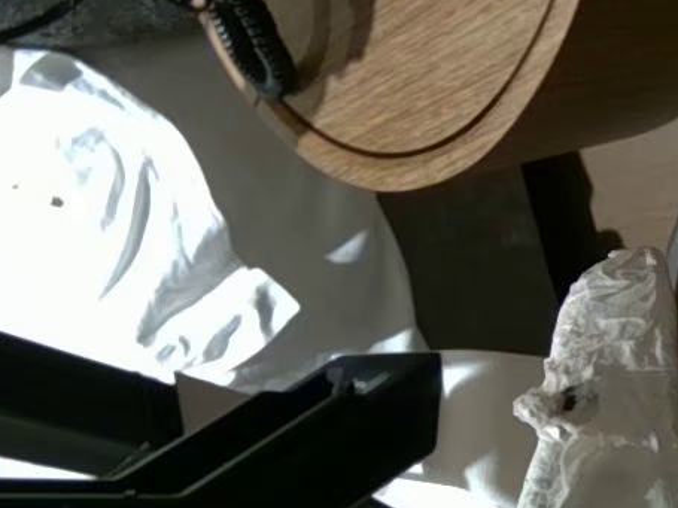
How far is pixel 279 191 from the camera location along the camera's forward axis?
100.0 centimetres

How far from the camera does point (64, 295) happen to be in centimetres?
95.4

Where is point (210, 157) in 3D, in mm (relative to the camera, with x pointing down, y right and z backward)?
(-87, -113, -952)

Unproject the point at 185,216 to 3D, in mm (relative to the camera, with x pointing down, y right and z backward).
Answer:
(-31, -133, -928)

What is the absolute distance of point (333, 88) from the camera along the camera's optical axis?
1.820 ft

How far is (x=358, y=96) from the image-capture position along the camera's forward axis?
1.756 ft

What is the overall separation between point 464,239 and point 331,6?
23.35 inches

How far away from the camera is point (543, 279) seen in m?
1.157

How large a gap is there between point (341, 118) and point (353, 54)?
1.65 inches

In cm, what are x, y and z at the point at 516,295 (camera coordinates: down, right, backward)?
(5.0, 21.0, -114.3)

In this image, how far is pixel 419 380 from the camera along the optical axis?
419 mm

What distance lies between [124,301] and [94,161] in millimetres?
126

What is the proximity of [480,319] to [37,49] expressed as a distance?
0.527 meters

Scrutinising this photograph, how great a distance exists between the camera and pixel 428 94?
482mm

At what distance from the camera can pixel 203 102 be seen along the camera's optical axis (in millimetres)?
980

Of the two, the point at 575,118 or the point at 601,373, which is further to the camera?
the point at 575,118

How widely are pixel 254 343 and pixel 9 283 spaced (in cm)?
23.8

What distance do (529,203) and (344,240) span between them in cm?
25.1

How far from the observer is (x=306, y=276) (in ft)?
3.226
